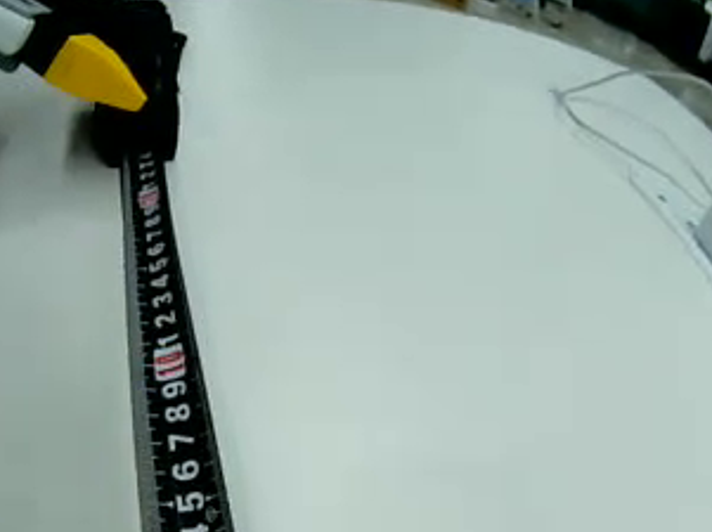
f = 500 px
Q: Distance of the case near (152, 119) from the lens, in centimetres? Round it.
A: 23
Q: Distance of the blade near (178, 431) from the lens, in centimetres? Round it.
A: 13
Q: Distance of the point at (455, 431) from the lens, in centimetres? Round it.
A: 17
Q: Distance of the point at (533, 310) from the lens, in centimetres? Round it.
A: 23
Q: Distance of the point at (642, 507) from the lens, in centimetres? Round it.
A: 17
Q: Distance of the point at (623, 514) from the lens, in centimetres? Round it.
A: 16
